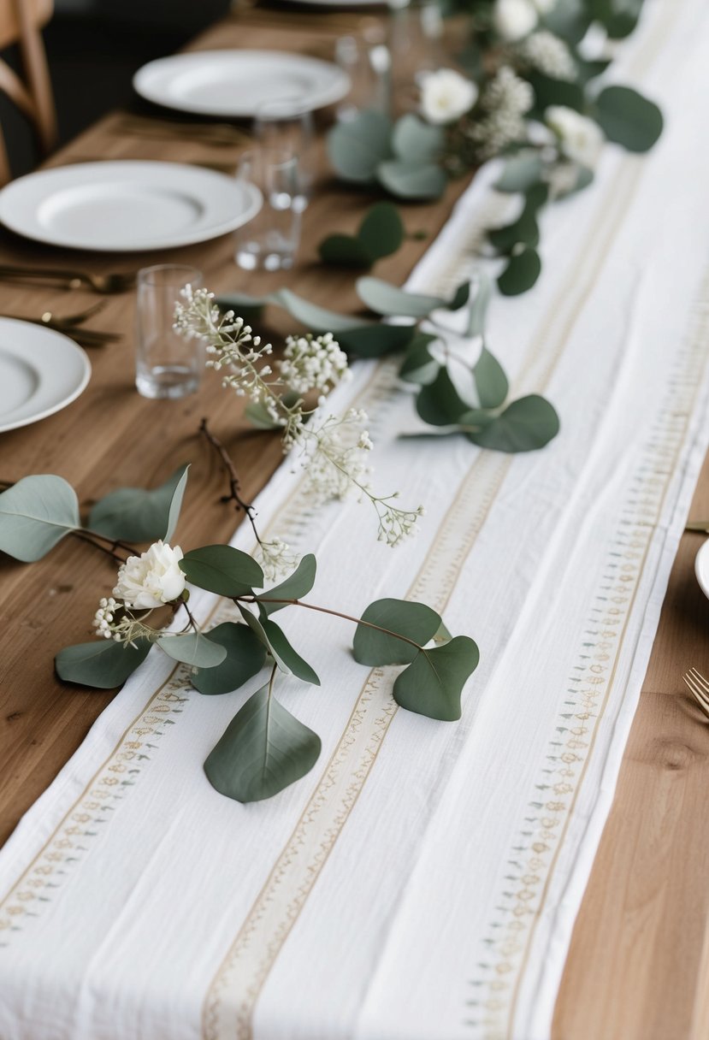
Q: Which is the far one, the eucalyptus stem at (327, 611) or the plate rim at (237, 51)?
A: plate rim
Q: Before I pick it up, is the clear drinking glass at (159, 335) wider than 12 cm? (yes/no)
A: No
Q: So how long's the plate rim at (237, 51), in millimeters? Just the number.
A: 251
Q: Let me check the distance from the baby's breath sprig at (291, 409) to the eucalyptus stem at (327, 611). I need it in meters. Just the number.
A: 0.191
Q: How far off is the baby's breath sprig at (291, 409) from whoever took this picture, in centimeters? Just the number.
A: 140.2
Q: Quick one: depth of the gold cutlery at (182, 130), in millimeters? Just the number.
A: 2043
